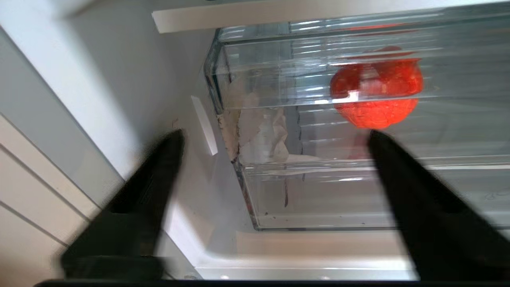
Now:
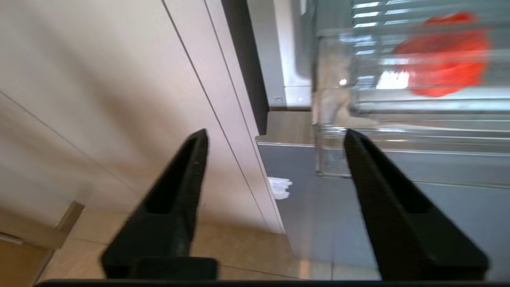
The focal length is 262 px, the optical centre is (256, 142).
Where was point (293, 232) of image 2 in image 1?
out of view
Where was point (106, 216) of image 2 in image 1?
out of view
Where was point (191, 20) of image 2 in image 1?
out of view
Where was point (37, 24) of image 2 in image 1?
out of view
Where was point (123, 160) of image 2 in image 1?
out of view
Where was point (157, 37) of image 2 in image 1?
out of view
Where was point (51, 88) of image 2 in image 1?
out of view
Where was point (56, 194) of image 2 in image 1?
out of view
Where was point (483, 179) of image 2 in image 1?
out of view
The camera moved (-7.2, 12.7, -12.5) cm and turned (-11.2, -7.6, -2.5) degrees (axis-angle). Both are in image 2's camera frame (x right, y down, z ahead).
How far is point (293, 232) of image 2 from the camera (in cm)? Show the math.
Match in image 1: out of view, so can't triangulate
Depth by eye ≈ 64.2 cm
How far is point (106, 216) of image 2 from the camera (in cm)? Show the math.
Match in image 1: out of view, so can't triangulate
Depth by eye ≈ 121.1 cm
